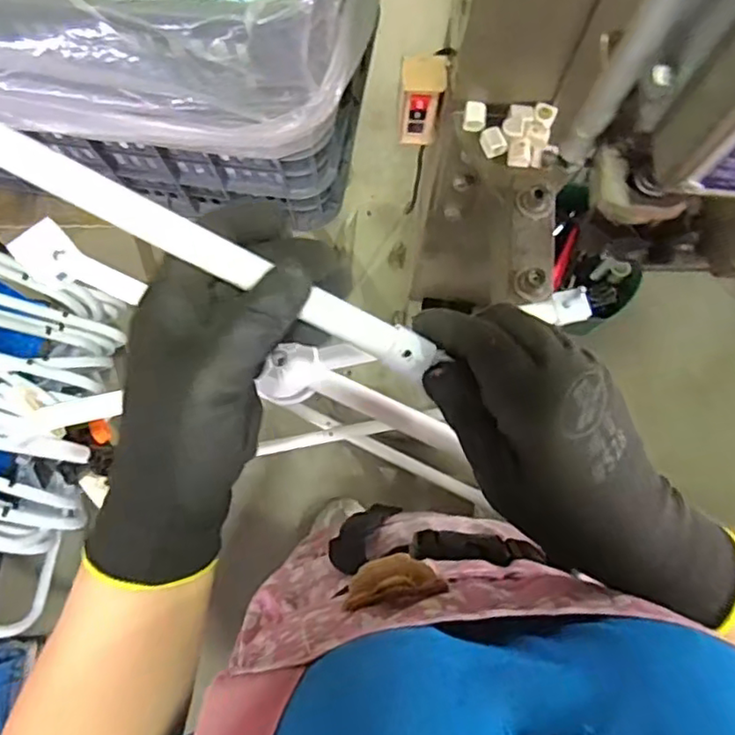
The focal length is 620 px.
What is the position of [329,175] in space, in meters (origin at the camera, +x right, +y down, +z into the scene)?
(-0.046, -0.237, 0.737)

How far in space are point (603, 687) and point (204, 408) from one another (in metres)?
0.165

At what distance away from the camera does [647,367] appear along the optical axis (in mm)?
1541

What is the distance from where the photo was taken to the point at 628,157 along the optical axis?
222 mm

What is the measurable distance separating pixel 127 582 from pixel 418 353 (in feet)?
0.519

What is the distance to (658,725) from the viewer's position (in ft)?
0.618

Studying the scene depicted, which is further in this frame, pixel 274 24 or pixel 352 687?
pixel 274 24

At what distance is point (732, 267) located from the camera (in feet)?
0.872

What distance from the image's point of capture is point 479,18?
0.517 m

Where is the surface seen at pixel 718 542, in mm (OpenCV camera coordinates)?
(153, 75, 279)

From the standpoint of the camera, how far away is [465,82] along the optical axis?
1.917ft

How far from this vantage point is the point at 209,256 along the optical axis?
0.266 metres

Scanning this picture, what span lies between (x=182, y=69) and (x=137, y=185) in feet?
1.073

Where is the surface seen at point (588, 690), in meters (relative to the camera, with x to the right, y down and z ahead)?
(0.067, 0.098, 0.200)

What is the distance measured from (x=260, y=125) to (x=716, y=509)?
138.6 centimetres

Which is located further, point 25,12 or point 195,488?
point 25,12

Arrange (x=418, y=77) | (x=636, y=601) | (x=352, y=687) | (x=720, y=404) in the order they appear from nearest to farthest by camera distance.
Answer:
(x=352, y=687), (x=636, y=601), (x=418, y=77), (x=720, y=404)

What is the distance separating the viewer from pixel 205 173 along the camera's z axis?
0.732 metres

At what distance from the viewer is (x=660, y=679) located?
20.1 cm

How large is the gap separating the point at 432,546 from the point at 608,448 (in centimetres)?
18.0

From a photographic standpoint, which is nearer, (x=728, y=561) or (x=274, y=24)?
(x=728, y=561)

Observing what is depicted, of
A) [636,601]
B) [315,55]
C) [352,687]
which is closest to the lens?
[352,687]

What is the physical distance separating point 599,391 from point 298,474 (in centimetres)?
123.3
